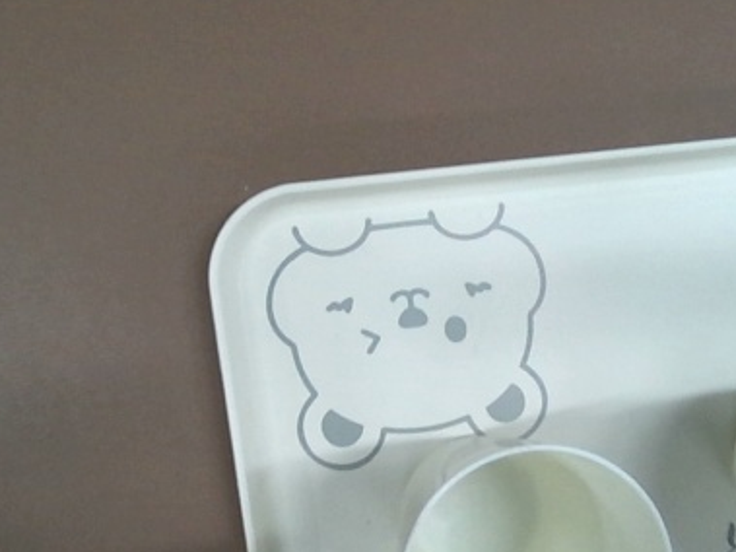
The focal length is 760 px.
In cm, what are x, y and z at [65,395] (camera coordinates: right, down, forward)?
(-10.8, 4.3, 27.2)

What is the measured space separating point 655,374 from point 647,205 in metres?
0.065

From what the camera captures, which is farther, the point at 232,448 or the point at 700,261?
the point at 700,261

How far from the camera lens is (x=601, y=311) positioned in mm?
284

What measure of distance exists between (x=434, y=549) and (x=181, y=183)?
16.3 cm

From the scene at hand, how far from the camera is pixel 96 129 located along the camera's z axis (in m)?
0.280

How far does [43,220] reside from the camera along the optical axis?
0.906 ft

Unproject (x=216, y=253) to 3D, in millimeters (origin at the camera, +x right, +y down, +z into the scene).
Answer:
(-52, -7, 265)

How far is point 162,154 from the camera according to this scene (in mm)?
280

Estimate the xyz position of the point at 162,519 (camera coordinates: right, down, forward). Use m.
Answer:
(-0.075, 0.089, 0.271)

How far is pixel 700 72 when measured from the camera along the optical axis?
0.294m

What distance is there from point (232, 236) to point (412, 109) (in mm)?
82

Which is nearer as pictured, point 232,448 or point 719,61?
point 232,448

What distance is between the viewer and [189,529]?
272mm

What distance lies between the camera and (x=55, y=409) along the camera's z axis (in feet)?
0.892

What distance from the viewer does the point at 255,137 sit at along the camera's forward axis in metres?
0.283

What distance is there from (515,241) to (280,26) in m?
0.117

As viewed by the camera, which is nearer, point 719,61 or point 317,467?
point 317,467

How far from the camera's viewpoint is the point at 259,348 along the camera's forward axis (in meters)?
0.274

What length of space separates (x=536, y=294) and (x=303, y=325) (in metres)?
0.088

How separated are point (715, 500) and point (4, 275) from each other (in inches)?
11.01
